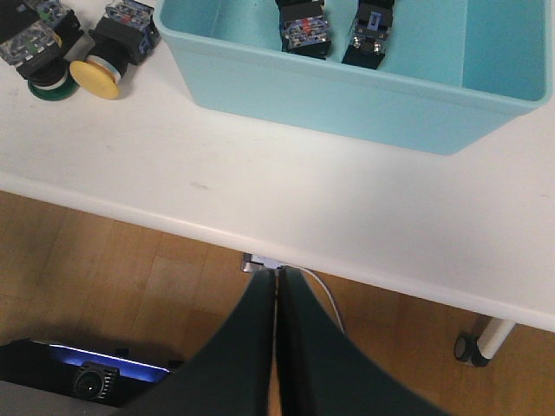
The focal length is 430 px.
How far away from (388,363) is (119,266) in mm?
663

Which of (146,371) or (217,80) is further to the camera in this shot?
(146,371)

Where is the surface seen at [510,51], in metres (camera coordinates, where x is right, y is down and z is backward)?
(0.162, -0.101, -0.296)

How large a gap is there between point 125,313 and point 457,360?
2.536 ft

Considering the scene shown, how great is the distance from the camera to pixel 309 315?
3.44 inches

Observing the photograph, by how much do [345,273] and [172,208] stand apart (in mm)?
137

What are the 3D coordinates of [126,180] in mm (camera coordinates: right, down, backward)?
(-111, -13, -321)

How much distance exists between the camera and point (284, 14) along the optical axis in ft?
1.117

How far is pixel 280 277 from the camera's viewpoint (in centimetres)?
10.7

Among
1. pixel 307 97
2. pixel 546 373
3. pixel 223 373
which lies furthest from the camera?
pixel 546 373

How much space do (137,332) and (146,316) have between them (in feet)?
0.123

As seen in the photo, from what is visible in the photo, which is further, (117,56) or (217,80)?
(117,56)

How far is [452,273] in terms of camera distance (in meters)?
0.319

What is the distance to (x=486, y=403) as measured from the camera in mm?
980

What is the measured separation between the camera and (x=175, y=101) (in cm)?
34.4

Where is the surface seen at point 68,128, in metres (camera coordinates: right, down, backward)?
(-0.159, -0.053, -0.330)

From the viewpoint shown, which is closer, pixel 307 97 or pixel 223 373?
pixel 223 373

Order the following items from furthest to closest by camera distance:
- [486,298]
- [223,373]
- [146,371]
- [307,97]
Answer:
1. [146,371]
2. [486,298]
3. [307,97]
4. [223,373]

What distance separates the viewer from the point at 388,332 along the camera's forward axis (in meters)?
1.004

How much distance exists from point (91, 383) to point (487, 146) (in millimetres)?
793

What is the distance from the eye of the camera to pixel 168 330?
979 millimetres

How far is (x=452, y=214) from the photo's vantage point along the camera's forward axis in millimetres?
332

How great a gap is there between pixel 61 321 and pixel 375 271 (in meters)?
0.885
